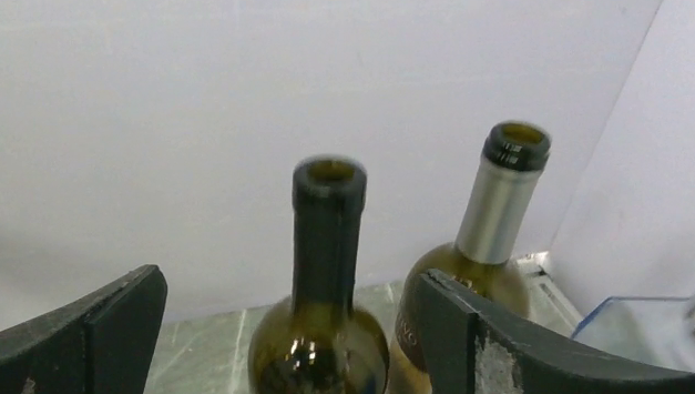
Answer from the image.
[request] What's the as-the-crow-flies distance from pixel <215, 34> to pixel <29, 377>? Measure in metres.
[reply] 0.311
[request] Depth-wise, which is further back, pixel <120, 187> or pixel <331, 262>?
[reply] pixel <120, 187>
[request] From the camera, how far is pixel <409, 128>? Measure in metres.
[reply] 0.444
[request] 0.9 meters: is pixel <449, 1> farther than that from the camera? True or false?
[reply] false
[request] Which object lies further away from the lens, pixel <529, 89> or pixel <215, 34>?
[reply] pixel <529, 89>
